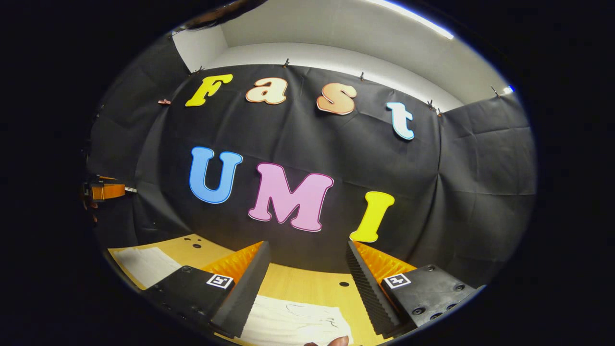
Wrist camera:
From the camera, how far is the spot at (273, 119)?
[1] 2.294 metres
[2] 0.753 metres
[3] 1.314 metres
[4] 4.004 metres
[2] 0.753 metres
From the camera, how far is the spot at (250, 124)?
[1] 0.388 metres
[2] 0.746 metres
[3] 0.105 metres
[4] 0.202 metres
[2] 0.746 metres
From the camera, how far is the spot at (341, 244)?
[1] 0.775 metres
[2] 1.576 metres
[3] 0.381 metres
[1] 0.775 metres
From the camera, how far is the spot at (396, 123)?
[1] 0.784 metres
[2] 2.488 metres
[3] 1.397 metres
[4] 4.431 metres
[1] 0.784 metres
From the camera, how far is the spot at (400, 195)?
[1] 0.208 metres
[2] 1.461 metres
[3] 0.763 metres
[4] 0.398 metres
[3] 0.763 metres
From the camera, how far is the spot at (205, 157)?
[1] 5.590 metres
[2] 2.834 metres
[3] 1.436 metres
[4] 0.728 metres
[4] 0.728 metres
